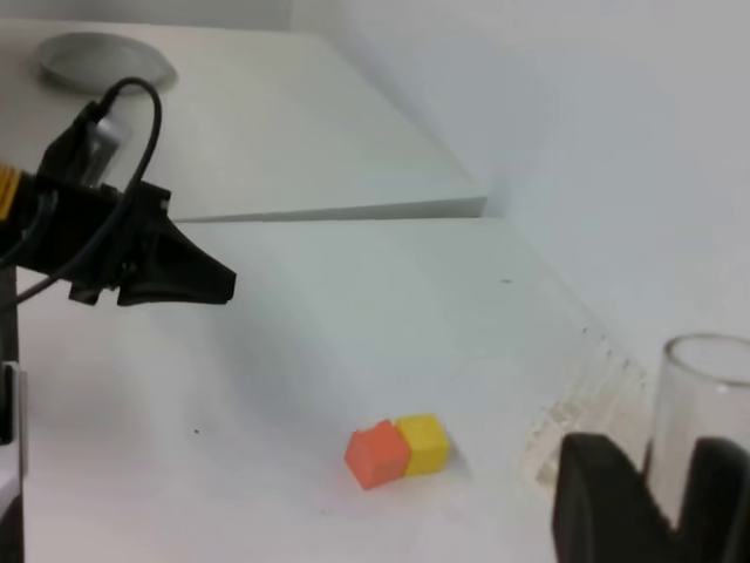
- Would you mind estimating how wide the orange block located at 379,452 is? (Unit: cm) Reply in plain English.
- Probably around 5.1 centimetres.
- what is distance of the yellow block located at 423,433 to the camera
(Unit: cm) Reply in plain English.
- Close to 59.5 centimetres.
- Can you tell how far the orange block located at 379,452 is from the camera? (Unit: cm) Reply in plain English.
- Roughly 56.7 centimetres from the viewpoint.
